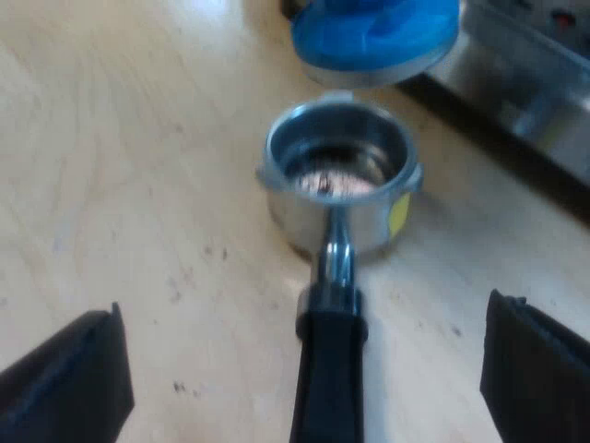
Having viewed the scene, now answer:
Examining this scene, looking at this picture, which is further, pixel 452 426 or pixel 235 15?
pixel 235 15

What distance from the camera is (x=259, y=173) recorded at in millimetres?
213

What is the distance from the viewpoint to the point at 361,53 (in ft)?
0.53

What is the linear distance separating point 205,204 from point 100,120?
7.7 centimetres

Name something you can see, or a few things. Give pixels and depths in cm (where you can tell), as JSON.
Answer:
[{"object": "machine", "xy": [535, 83], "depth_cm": 22.6}, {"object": "blue tamper", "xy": [373, 37], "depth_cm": 16.0}, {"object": "tabletop", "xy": [138, 185], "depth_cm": 25.7}, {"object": "holder", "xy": [339, 189]}]

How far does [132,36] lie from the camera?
321mm

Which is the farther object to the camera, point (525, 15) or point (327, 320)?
point (525, 15)

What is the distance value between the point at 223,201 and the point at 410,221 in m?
0.08

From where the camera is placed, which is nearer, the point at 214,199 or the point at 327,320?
the point at 327,320

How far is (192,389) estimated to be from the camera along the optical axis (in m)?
0.20

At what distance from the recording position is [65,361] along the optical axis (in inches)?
3.30

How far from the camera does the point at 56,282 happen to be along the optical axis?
22.8cm

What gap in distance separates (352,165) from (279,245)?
46 millimetres

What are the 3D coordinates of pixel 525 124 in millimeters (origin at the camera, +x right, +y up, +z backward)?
(93, 45, -237)

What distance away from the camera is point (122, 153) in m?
0.27

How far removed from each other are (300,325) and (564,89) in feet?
0.45

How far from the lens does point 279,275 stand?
0.23m

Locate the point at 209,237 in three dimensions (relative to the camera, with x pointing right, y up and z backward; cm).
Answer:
(-4.0, -0.3, -24.0)
